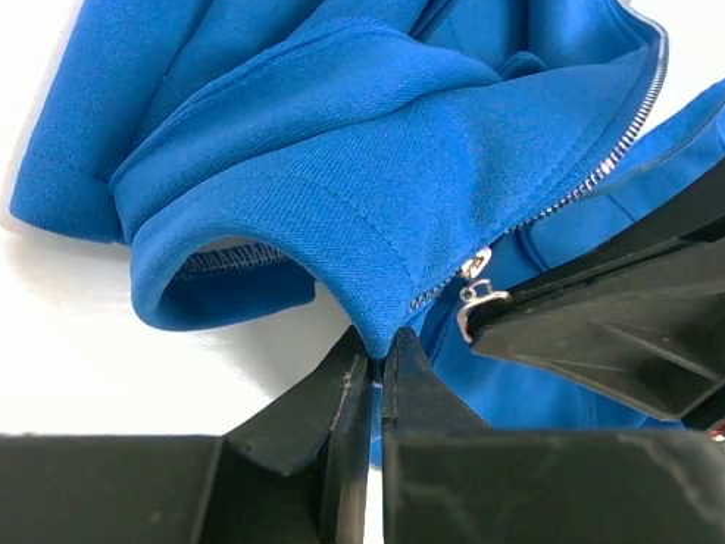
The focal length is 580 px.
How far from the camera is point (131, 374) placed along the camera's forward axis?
0.181 meters

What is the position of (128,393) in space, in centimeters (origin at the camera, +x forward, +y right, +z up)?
(18.1, -7.2, -3.7)

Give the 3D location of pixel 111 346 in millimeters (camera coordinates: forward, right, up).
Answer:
(176, -75, -22)

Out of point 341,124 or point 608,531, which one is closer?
point 608,531

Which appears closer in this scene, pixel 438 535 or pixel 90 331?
pixel 438 535

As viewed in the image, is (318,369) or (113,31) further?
(113,31)

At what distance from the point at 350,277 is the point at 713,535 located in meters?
0.090

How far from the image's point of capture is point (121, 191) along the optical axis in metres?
0.148

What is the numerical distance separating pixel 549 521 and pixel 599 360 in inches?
6.27

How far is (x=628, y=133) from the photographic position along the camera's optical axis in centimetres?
16.1

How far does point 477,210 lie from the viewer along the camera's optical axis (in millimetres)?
143

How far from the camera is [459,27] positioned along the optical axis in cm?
20.0

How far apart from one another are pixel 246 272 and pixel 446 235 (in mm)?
62

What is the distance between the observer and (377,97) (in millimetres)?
137

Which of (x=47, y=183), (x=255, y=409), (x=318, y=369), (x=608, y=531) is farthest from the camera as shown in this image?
(x=255, y=409)

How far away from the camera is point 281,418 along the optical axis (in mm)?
86

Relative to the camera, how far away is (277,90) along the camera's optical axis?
14.1cm

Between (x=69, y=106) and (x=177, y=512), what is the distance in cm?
14.4

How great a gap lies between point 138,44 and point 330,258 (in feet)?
0.298

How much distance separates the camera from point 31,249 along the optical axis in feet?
0.533

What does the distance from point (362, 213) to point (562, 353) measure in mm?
88

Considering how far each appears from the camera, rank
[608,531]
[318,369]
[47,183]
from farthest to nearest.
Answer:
1. [47,183]
2. [318,369]
3. [608,531]

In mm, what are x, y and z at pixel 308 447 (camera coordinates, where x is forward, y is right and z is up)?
(72, -7, -22)
